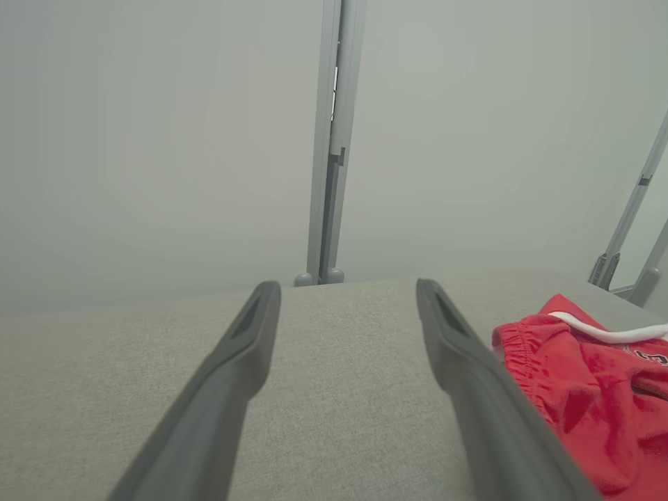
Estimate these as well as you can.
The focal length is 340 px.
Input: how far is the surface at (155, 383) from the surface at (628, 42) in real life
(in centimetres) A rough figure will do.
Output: Estimated: 116 cm.
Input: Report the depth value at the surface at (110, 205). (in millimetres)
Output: 560 mm or so.
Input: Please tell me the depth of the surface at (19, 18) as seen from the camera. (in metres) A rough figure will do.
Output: The surface at (19, 18) sits about 0.44 m away.
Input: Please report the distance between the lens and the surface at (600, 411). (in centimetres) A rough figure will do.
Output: Looks like 23 cm.
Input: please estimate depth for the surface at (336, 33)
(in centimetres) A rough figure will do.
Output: 58 cm, roughly.
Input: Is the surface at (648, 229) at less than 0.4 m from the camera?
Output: nope
